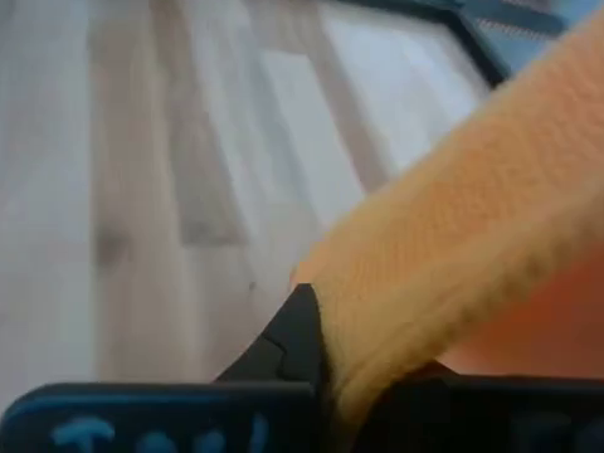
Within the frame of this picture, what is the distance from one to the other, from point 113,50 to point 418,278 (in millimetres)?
279

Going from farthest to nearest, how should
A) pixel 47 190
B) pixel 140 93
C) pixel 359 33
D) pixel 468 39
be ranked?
pixel 468 39 > pixel 359 33 > pixel 140 93 > pixel 47 190

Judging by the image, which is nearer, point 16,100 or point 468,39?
point 16,100

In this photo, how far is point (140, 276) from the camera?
0.642ft

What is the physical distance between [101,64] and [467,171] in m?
0.260

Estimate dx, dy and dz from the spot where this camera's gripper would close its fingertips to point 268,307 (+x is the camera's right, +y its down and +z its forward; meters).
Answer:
(-0.020, 0.023, 0.105)

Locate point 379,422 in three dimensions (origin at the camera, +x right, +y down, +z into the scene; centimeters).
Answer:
(1.1, 2.7, 5.7)

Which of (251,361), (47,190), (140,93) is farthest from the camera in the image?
(140,93)

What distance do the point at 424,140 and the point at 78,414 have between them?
35.8 cm

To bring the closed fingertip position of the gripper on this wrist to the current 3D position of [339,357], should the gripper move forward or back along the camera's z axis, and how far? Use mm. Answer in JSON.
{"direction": "back", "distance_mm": 37}

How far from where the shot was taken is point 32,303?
6.66 inches

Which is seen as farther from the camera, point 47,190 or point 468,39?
point 468,39

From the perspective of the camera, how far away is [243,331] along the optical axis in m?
0.202

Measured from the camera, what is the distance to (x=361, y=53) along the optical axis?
0.398 meters

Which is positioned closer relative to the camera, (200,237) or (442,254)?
(442,254)

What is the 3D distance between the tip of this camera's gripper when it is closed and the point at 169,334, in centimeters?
10.5

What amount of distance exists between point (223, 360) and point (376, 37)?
369 mm

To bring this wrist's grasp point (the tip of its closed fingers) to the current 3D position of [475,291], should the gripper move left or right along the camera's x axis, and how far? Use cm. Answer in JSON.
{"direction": "right", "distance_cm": 2.6}

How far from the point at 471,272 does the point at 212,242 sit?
17.0cm

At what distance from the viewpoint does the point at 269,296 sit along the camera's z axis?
0.717 ft

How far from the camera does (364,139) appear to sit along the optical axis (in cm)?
32.6

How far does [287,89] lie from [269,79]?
0.052 feet

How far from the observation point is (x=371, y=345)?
2.78 inches

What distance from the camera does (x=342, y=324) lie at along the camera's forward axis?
0.080m

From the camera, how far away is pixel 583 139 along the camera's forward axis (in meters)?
0.072

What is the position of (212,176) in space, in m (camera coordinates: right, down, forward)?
(-0.055, -0.030, 0.247)

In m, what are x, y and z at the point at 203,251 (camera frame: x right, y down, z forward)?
(-0.054, 0.013, 0.217)
